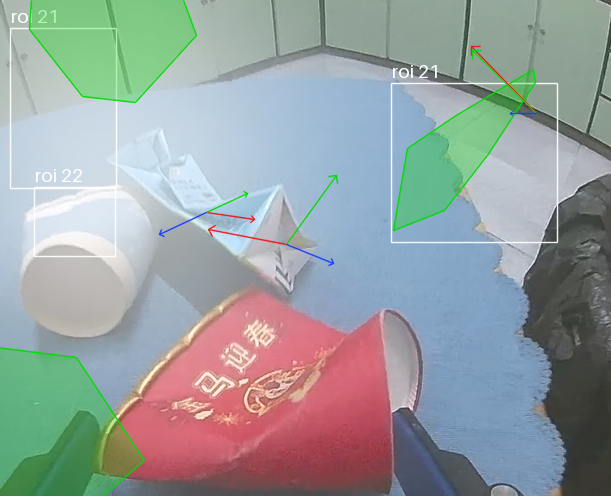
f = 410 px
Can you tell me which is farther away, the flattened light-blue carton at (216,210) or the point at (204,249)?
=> point at (204,249)
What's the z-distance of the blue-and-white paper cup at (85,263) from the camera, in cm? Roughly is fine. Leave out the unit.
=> 14
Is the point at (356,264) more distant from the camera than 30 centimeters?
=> no
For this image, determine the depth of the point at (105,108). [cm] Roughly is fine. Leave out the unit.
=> 39
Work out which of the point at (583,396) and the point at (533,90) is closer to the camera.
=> point at (583,396)
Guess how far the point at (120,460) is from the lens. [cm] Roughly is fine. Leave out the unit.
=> 9
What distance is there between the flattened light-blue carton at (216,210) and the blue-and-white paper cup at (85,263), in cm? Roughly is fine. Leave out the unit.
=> 6
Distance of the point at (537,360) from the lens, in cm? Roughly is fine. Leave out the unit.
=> 15
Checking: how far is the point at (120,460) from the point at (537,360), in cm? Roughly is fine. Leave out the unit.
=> 16
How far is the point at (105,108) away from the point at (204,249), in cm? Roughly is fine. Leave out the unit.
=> 29
